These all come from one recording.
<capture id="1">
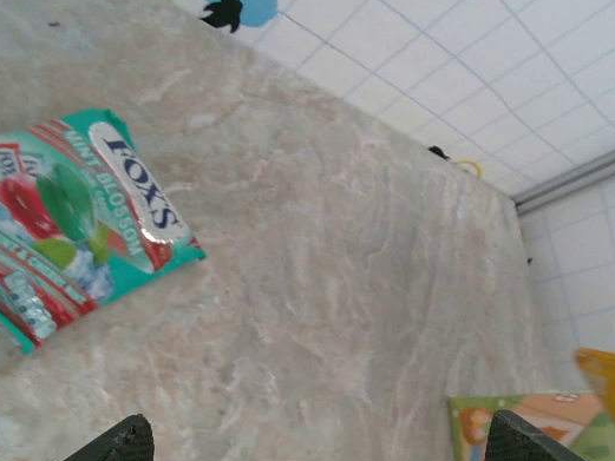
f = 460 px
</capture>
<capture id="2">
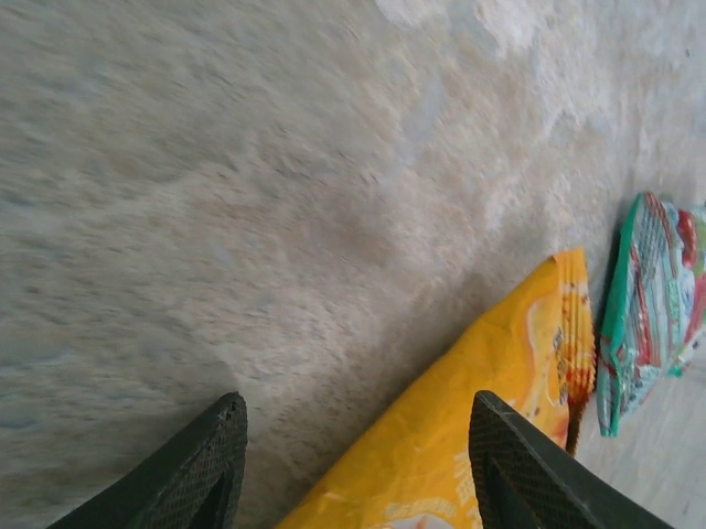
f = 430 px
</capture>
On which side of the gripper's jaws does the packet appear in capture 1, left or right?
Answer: left
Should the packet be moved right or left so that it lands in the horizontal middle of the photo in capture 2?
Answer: left
